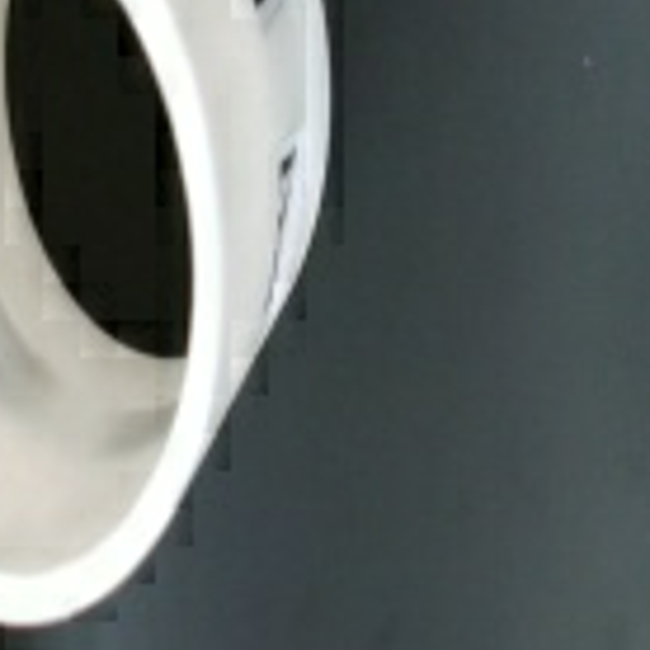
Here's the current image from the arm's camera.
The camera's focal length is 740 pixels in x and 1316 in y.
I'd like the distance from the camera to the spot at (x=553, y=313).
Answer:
0.204m
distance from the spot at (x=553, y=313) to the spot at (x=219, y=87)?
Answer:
0.127m
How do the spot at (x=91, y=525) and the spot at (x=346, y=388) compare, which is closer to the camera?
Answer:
the spot at (x=91, y=525)
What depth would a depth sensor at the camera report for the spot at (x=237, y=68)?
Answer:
0.115m
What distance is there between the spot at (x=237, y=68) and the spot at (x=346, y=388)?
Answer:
0.100m
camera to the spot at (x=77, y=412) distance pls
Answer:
0.158m
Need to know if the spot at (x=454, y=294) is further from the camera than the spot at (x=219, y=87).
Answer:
yes
